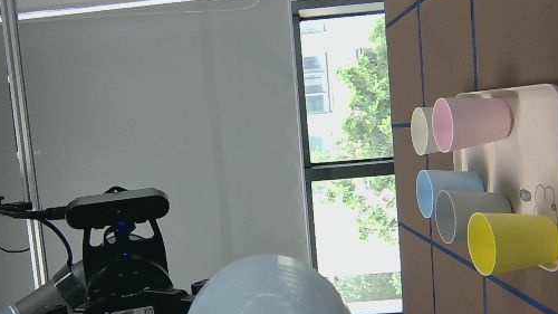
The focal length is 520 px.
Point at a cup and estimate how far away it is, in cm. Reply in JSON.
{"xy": [507, 243], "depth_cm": 59.4}
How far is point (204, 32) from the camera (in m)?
2.160
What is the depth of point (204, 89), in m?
2.187
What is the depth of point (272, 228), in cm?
223.7
